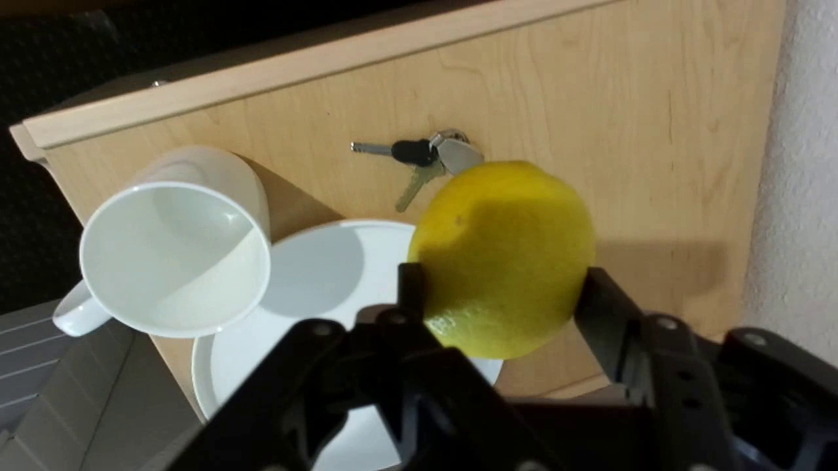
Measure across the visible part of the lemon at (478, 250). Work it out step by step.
True size ≈ 5.8 cm
Edges: (416, 226), (580, 291)
Apparent size = √((580 − 416)² + (291 − 226)²) = 176 px
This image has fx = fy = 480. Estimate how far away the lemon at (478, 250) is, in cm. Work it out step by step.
Distance from the camera = focal length × true size / apparent size = 480 × 5.8 / 176 = 15.8 cm
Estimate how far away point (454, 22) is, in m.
0.319
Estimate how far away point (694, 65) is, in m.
0.376
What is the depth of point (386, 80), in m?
0.326
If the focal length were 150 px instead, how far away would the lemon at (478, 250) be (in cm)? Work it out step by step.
Distance from the camera = focal length × true size / apparent size = 150 × 5.8 / 176 = 4.9 cm
